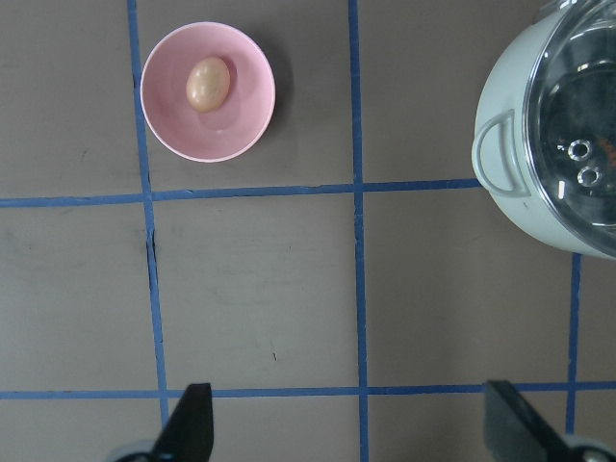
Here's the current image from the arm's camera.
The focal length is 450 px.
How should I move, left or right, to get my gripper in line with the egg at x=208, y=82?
That's left.
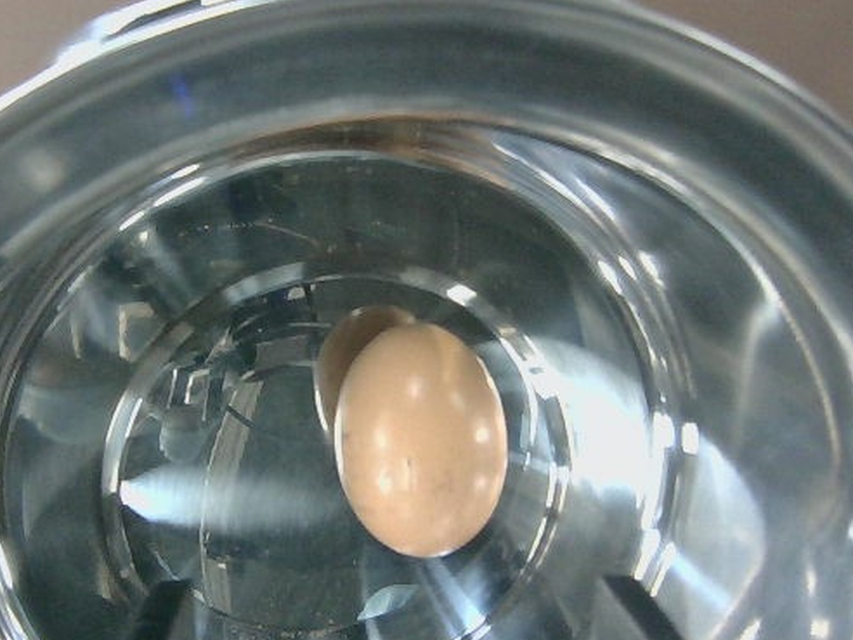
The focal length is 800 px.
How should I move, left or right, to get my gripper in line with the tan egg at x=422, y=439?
That's right.
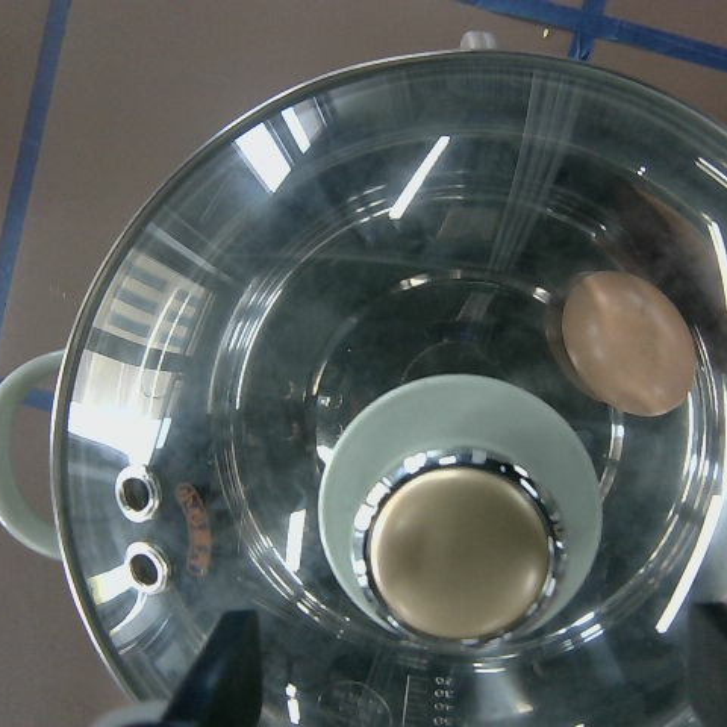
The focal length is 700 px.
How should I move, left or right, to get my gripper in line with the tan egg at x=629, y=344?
That's right.
